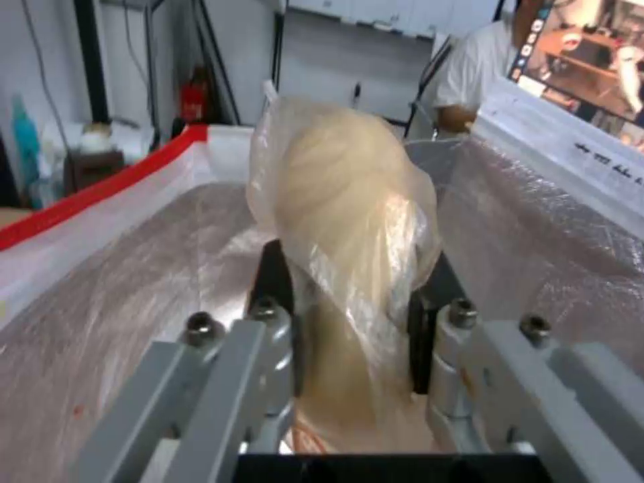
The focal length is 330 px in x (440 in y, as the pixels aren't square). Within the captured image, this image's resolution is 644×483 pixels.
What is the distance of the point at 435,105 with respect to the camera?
1.64 m

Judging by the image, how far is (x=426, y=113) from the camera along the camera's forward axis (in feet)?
5.91

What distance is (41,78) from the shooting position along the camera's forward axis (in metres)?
0.88

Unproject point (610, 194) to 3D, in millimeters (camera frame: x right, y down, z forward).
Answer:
(175, -20, 198)

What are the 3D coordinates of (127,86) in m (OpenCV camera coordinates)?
(-0.876, -0.511, 1.464)

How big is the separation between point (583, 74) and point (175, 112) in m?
2.12

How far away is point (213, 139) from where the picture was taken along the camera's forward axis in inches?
7.56

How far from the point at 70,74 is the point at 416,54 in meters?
2.44

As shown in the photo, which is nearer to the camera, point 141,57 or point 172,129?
point 141,57

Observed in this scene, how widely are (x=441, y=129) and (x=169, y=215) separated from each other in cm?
167.9

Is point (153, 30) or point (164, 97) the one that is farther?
point (164, 97)

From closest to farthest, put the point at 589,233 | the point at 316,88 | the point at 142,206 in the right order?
the point at 142,206 → the point at 589,233 → the point at 316,88

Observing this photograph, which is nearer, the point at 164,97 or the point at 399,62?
the point at 164,97

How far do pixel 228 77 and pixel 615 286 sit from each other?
107.18 inches

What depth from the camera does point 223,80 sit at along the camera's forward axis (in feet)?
8.24

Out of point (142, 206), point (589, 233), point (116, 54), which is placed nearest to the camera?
point (142, 206)

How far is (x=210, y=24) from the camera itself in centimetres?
230.1

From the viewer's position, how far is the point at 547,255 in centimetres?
22.4

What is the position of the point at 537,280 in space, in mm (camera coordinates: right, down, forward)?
(152, 23, 230)

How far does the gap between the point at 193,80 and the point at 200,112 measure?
11.26 inches

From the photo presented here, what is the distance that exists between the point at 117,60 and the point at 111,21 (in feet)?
0.38

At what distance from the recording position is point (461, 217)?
26.0 centimetres

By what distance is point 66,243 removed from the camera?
0.431 ft
